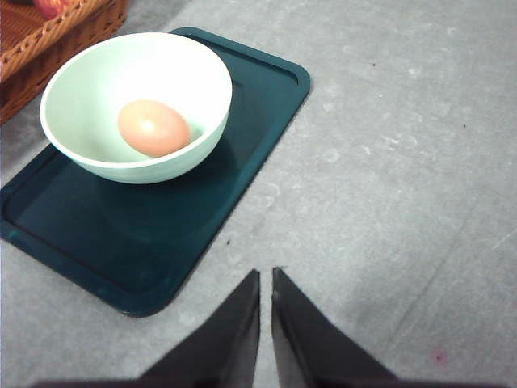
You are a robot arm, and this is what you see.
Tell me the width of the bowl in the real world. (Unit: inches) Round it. 5
